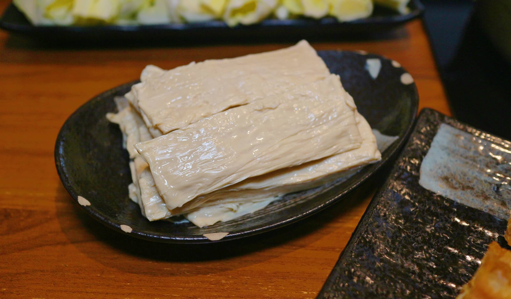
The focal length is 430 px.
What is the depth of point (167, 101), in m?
0.240
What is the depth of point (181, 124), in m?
0.231
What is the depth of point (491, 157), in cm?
24.3
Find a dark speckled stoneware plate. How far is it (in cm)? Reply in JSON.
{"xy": [111, 171], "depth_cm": 25.4}
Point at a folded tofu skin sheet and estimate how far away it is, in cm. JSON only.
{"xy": [239, 135], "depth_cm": 22.9}
